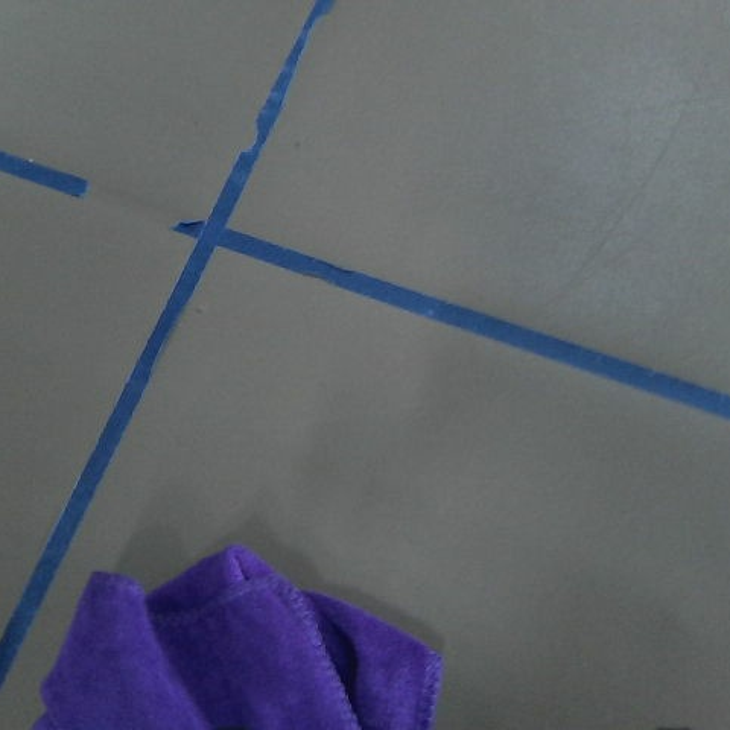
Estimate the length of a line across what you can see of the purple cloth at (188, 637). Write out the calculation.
Actual span ≈ 12.9 cm
Edge pixels: (67, 637), (411, 637)
Span in the image = 411 - 67 = 344 px
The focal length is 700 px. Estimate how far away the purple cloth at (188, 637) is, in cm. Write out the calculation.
Depth = focal length * actual span / span in the image = 700 * 12.9 / 344 = 26.2 cm
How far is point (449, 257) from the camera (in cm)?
32.1
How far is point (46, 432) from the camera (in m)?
0.318
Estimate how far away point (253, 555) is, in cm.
27.2
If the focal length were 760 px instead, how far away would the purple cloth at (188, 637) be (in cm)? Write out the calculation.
Depth = focal length * actual span / span in the image = 760 * 12.9 / 344 = 28.5 cm
